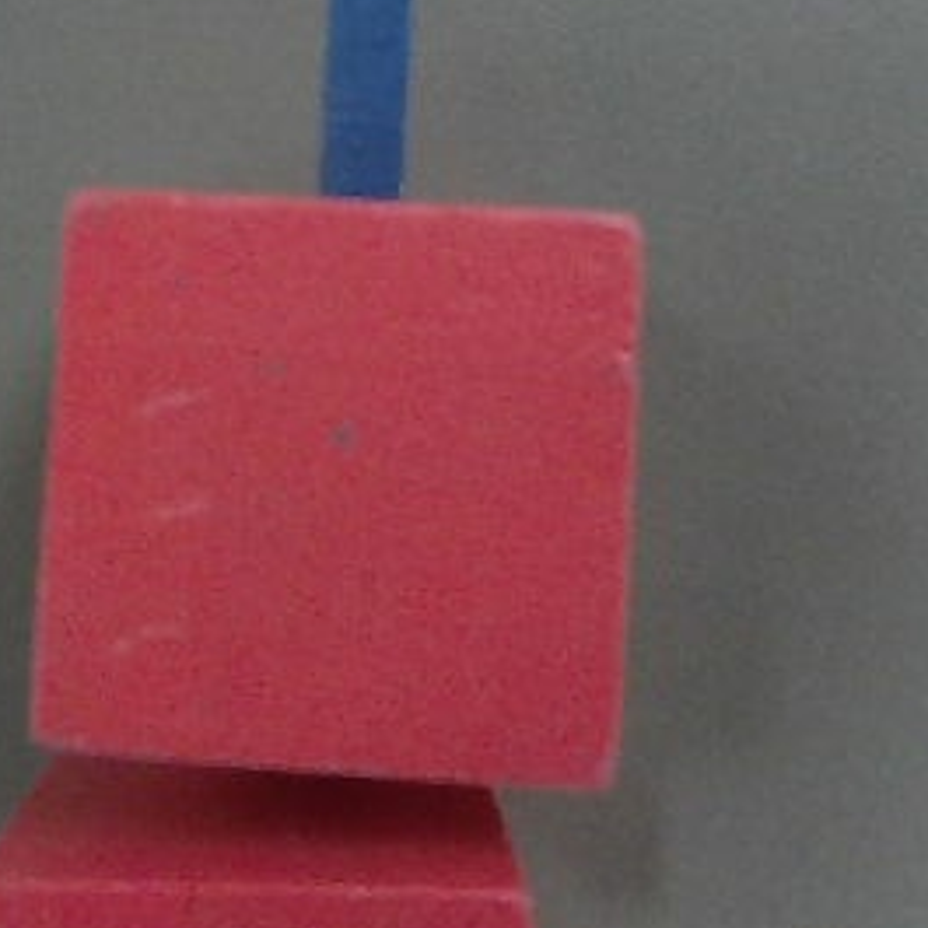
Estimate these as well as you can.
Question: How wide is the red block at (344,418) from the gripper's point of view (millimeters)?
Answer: roughly 50 mm

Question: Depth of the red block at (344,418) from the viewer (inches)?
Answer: roughly 5.5 in

